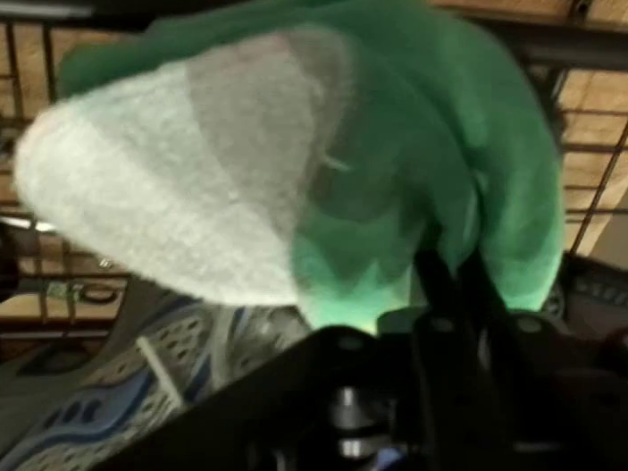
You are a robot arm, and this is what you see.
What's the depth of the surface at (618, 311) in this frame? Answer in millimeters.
approximately 249mm

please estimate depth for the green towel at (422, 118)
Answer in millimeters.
approximately 156mm

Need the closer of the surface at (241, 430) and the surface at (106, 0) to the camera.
the surface at (241, 430)

